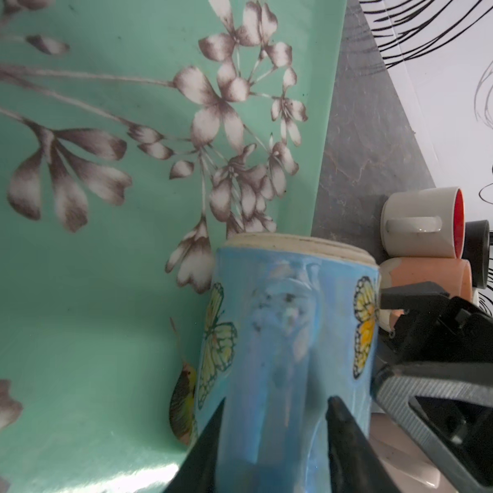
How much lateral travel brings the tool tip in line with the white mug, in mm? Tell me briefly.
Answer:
154 mm right.
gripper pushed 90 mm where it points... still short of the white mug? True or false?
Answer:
true
